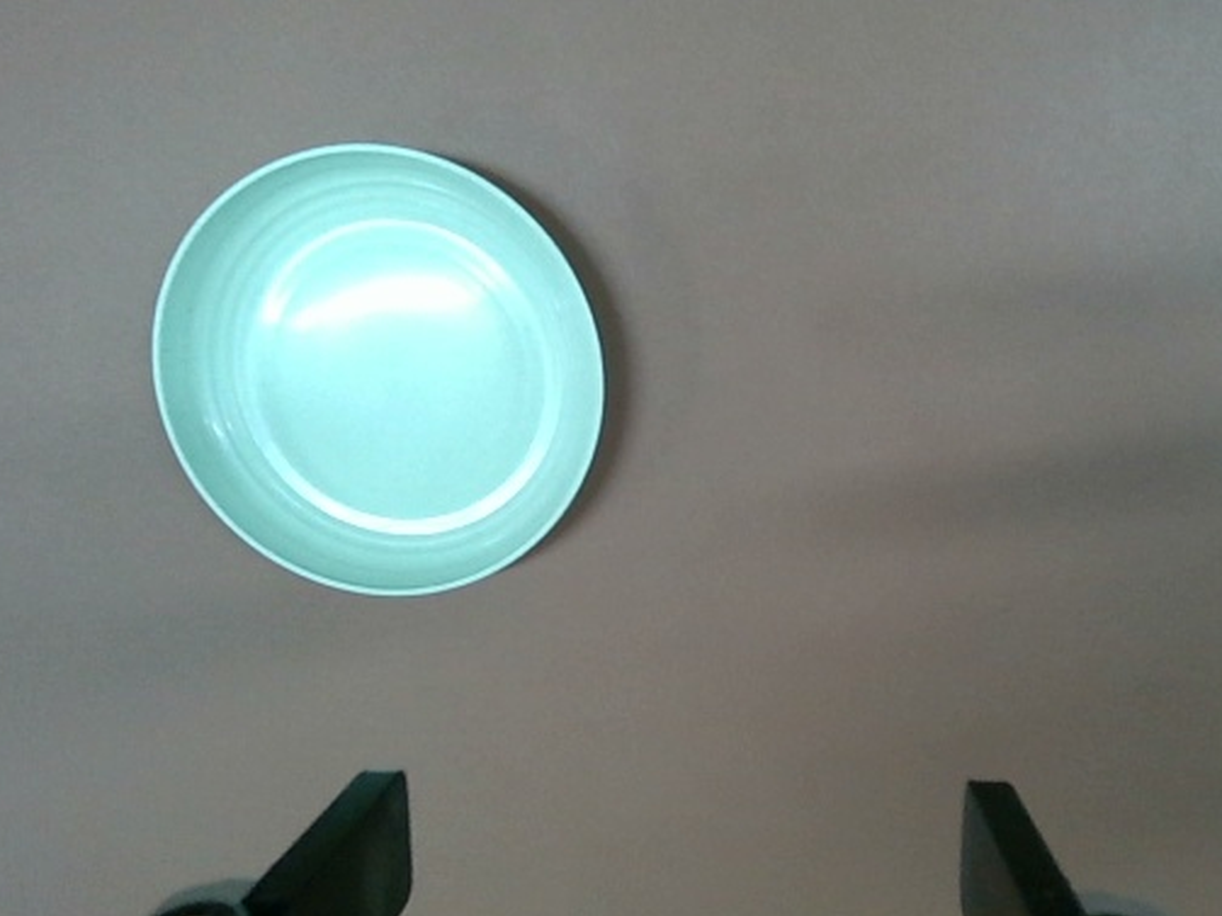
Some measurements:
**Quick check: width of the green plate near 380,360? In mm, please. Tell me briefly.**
The span of the green plate near 380,360 from edge to edge is 198 mm.

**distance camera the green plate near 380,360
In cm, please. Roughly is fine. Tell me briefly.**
From the lens, the green plate near 380,360 is about 43 cm away.

